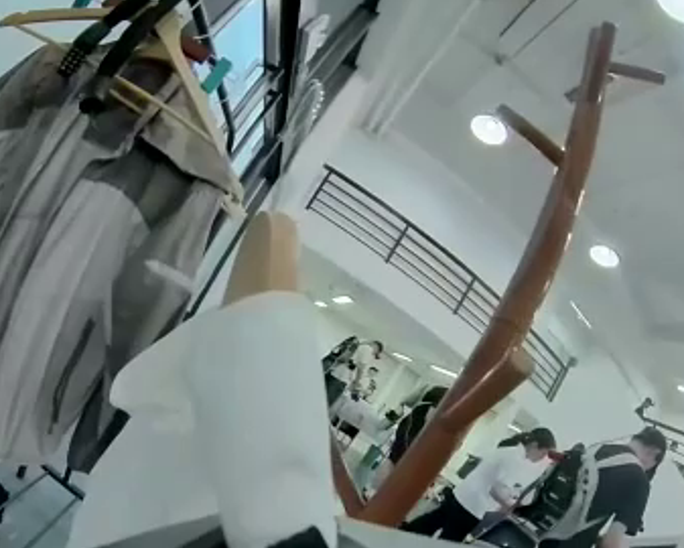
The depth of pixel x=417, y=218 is 529cm.
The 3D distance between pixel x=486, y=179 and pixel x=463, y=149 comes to 65cm.
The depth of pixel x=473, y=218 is 554cm.
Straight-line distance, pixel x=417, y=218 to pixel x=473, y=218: 110cm.
